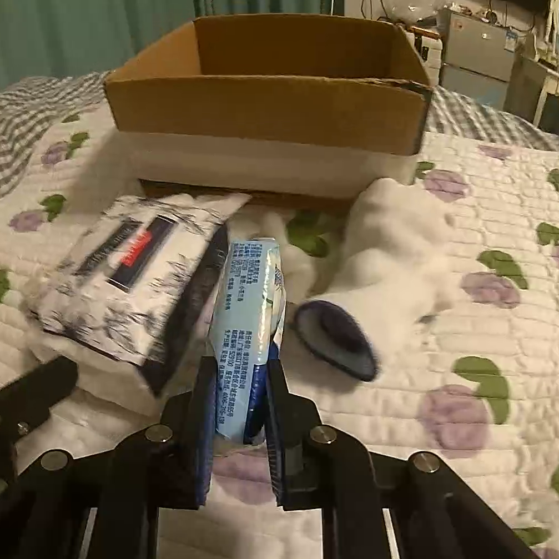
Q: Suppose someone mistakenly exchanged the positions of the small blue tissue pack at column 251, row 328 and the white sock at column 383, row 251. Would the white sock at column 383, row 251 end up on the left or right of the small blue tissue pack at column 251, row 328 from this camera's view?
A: left
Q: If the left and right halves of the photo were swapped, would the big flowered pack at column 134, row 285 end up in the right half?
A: yes
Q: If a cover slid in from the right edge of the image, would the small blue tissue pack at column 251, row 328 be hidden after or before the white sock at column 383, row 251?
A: after
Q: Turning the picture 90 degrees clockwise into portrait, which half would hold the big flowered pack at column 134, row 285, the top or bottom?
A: top
